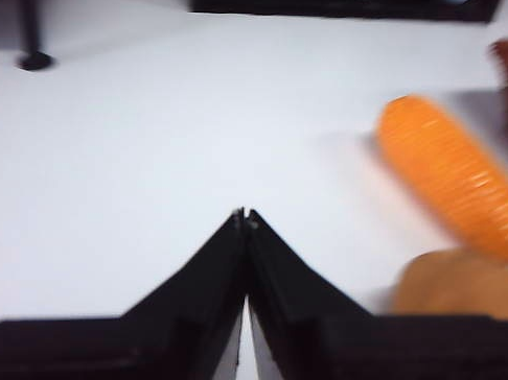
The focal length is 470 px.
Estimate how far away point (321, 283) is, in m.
0.090
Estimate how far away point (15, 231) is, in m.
0.253
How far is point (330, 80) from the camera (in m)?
0.448
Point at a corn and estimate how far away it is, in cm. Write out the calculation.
Location: (458, 175)
Opposite edges: (432, 211), (491, 152)
Size in the image = √((491 - 432)² + (211 - 152)²) = 83 px
Physical size ≈ 5.2 cm
Depth = focal length × physical size / size in the image = 470 × 5.2 / 83 = 29.4 cm
